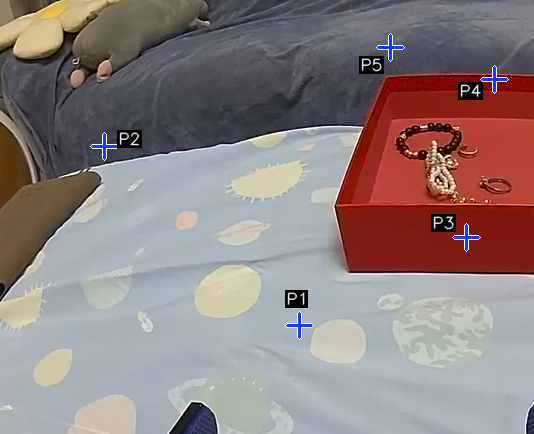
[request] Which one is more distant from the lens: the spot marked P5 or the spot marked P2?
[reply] spot marked P2
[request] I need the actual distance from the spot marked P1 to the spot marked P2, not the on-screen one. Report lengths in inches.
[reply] 37.2
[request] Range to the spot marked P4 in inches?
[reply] 14.8
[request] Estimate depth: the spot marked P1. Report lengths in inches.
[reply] 9.4
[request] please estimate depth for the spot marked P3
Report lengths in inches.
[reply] 8.8
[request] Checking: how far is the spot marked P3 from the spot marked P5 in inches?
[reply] 25.6
